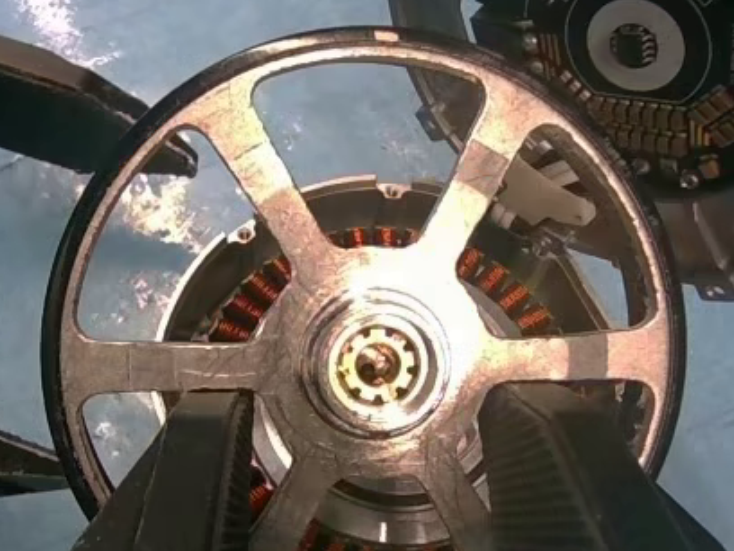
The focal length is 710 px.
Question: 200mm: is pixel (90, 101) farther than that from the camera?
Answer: no

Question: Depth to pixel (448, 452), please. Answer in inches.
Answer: It's roughly 3.7in from the lens.

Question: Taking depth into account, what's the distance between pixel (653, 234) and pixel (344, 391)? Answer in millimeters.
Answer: 48mm or so.

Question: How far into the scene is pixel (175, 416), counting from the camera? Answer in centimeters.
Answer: Estimated at 7.9cm.

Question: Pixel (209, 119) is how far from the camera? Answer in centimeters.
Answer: About 8.9cm.

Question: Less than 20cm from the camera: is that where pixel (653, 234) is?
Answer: yes

